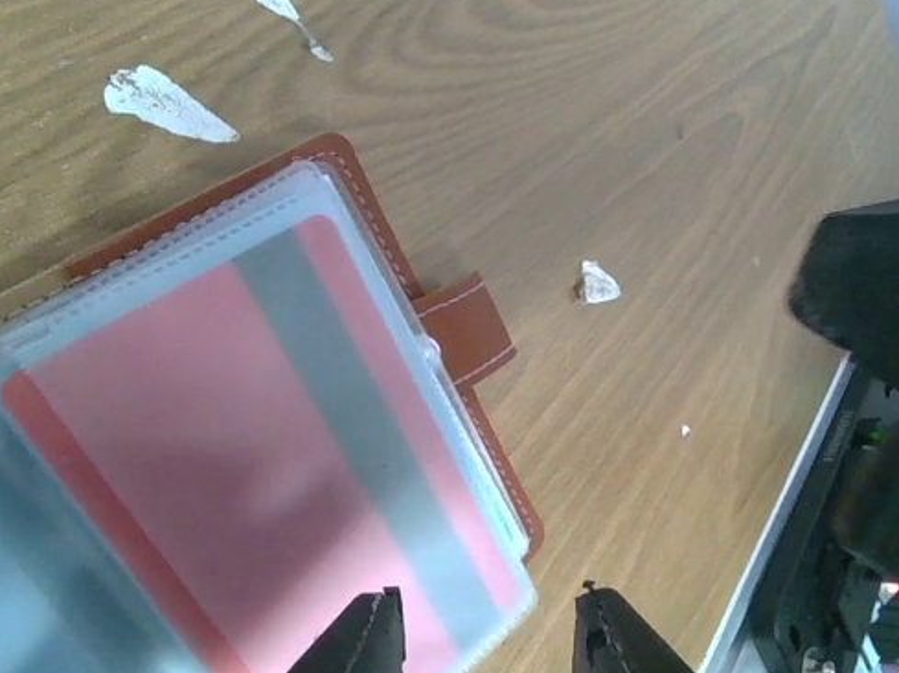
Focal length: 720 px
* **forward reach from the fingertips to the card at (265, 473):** 0.026 meters
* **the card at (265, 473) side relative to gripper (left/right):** Left
